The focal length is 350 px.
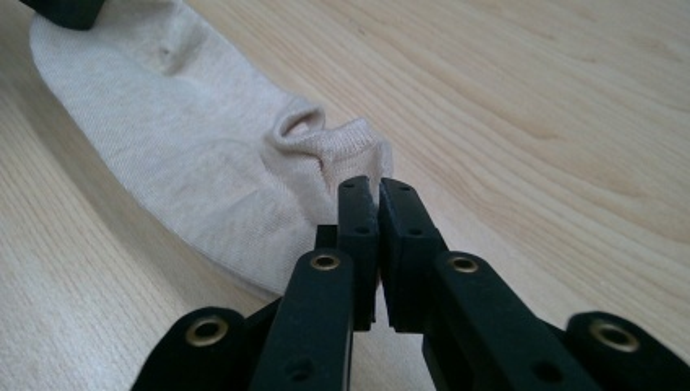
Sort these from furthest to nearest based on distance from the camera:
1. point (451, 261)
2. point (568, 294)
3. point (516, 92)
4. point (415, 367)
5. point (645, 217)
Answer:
point (516, 92) > point (645, 217) > point (568, 294) > point (415, 367) > point (451, 261)

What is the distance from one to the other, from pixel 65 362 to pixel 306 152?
0.348ft

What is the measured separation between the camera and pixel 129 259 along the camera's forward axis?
13.3cm

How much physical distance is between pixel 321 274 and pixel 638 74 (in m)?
0.295

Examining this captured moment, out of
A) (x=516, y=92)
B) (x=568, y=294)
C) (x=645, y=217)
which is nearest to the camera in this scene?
(x=568, y=294)

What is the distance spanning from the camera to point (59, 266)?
0.128 metres

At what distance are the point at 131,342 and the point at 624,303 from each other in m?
0.192

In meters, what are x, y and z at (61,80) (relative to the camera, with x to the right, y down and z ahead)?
(-0.105, -0.043, 0.131)

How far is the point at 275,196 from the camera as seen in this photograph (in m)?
0.125

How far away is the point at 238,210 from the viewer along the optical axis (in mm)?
115

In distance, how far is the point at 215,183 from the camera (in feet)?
0.408

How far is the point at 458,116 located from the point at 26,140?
21.0 centimetres

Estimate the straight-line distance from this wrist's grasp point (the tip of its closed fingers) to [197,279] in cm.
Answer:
7.1

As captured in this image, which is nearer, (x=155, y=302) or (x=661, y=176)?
(x=155, y=302)

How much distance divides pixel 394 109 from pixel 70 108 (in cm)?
14.5

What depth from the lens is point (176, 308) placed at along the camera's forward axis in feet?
0.413

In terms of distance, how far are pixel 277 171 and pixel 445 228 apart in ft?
0.253

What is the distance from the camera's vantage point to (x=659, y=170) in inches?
7.68

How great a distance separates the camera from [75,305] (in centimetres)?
12.2

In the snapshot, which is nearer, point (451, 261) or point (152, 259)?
point (451, 261)

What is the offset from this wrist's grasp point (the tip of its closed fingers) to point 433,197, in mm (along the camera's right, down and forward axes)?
(33, -8, 53)

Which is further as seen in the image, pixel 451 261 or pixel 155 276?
pixel 155 276

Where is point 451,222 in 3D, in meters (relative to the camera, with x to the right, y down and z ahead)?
(0.049, 0.012, 0.159)

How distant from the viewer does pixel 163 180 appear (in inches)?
4.71

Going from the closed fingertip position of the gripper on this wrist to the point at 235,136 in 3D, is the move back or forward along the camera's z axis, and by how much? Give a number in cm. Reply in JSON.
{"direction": "forward", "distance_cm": 3.7}

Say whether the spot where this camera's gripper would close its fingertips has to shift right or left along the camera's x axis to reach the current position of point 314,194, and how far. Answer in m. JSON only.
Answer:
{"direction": "left", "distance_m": 0.019}

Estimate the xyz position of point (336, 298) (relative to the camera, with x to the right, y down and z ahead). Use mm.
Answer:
(-1, 18, 62)
